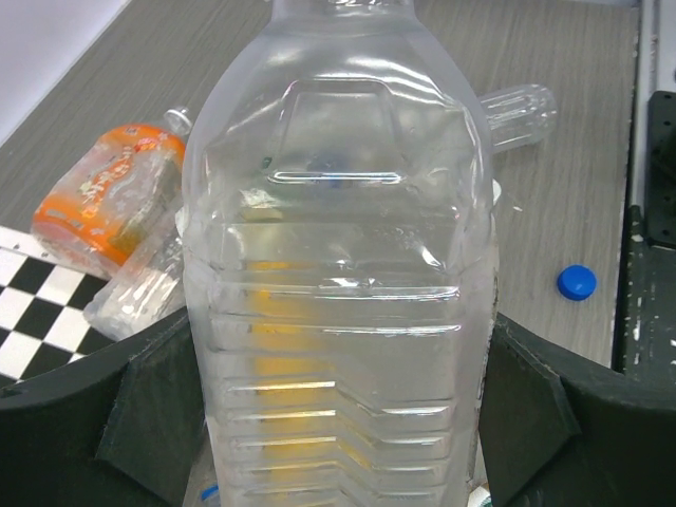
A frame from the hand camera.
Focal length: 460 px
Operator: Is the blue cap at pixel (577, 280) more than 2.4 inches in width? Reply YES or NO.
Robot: NO.
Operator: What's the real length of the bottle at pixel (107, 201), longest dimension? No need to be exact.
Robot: About 7 inches.
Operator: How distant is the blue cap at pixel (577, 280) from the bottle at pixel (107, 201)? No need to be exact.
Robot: About 17 inches.
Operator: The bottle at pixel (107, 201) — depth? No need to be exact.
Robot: About 16 inches.
